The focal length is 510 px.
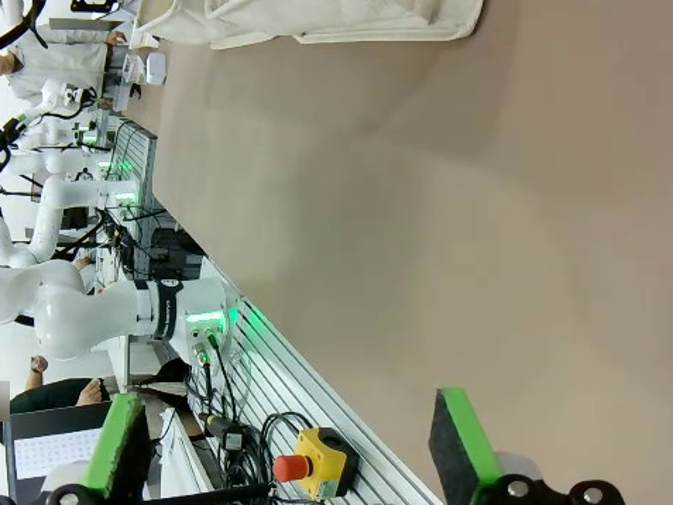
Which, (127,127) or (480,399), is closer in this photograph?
(480,399)

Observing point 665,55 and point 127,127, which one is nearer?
point 665,55

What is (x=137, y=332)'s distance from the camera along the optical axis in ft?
3.148

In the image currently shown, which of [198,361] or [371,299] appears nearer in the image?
[371,299]

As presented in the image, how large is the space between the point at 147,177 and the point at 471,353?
184.1 cm

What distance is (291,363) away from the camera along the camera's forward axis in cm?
82.5

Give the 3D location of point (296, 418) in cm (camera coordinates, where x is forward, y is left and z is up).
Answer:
(79.7, 6.2, -26.7)

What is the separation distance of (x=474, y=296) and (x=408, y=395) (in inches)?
3.93

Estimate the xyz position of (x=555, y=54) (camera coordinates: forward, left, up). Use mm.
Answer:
(281, -136, 122)

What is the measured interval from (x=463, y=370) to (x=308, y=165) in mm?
279

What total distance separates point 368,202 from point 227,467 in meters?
0.768

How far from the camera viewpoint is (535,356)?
0.288 metres

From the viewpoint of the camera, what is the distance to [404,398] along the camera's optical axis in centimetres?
38.4

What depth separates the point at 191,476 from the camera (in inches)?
45.14

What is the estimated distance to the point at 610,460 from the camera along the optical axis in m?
0.237

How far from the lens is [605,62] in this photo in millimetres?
251

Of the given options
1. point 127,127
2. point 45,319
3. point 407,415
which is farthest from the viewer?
point 127,127

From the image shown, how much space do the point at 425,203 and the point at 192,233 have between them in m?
0.548

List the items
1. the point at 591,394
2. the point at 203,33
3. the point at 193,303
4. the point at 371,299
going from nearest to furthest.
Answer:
the point at 591,394, the point at 371,299, the point at 203,33, the point at 193,303

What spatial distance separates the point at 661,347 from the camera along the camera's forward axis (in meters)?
0.221

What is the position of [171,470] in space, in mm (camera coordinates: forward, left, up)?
(1296, 457, -611)

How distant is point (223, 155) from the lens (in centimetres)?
73.2

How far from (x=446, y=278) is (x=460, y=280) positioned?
0.015m
